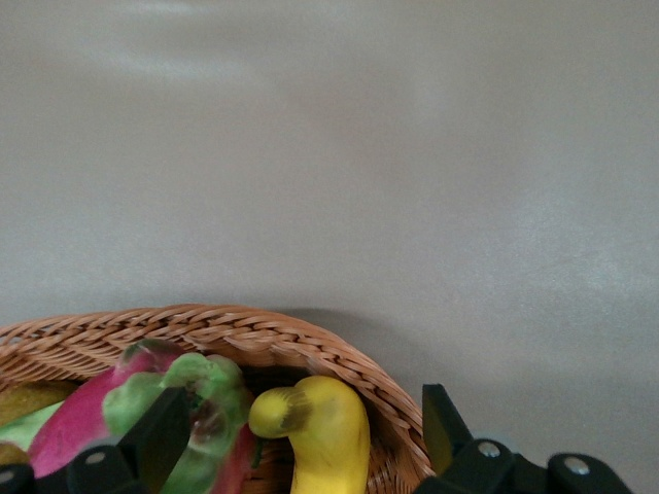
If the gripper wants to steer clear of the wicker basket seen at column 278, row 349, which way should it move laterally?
right
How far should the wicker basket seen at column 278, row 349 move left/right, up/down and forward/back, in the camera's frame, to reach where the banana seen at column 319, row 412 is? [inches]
right 0.8 inches, then down 0.9 inches, then back 0.8 inches
